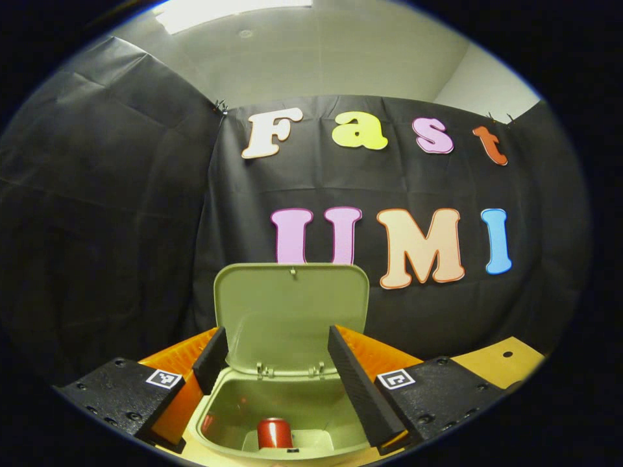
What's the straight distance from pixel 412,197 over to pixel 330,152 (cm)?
Approximately 36.2 centimetres.

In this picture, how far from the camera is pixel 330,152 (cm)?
Approximately 73.7 centimetres.

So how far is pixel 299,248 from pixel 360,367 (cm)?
Approximately 62.8 centimetres.

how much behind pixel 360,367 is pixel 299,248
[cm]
Approximately 62.4 centimetres.

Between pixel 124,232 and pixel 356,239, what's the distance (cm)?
Approximately 72.0 centimetres.

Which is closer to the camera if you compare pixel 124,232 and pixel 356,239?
Pixel 124,232.

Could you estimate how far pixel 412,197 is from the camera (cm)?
Approximately 67.5 centimetres.

